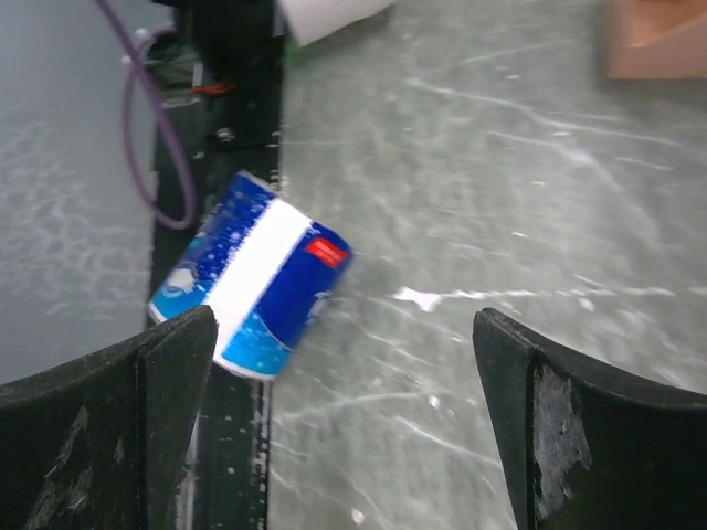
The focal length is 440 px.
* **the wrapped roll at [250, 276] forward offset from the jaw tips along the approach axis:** 3.3 inches
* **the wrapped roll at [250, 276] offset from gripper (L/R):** 2.6 inches left
